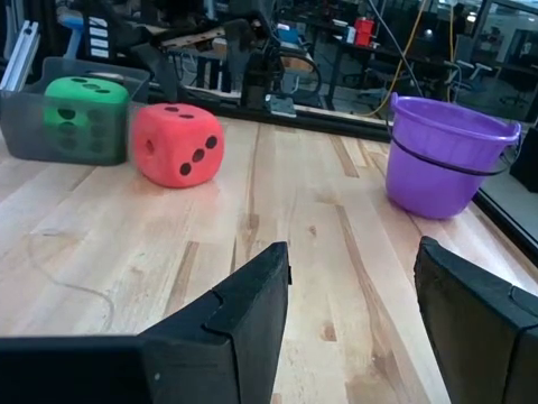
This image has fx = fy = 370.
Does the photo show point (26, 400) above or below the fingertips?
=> Below
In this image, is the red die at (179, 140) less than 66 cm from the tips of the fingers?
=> Yes
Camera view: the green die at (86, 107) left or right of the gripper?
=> Left
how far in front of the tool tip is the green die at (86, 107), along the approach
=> 31.6 cm
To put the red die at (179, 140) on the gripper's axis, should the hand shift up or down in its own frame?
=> Down
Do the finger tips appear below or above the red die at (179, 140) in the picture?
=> Below
